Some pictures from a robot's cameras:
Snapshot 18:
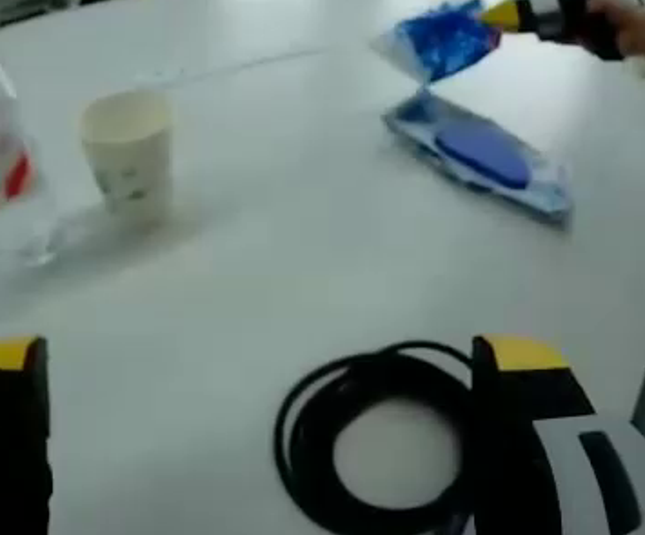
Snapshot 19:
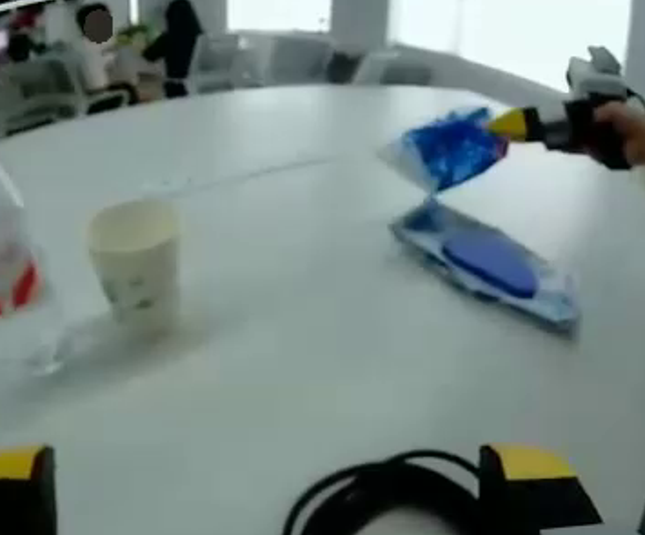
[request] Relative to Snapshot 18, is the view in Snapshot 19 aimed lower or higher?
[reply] Higher
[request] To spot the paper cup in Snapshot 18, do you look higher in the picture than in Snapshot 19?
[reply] Yes
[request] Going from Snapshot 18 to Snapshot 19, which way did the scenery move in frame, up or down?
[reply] Down
